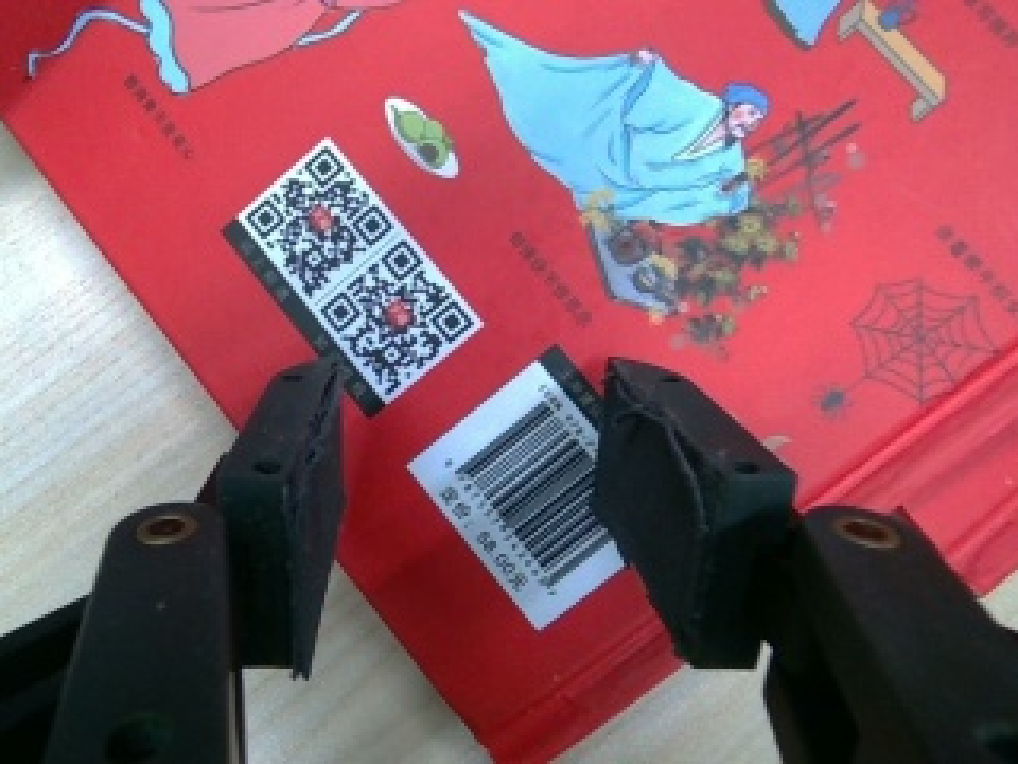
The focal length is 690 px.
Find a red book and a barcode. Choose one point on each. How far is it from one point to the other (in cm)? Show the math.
Red book: at (466, 195), depth ≈ 9.8 cm
Barcode: at (532, 472), depth ≈ 9.6 cm
Offset across the image ≈ 4.0 cm
Depth offset = 9.8 − 9.6 = 0.2 cm
Straight-line distance = √(offset across the image² + depth offset²) = √(4.0² + 0.2²) = 4.0 cm
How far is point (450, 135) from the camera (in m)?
0.099
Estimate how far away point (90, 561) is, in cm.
12.1
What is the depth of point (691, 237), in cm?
9.6
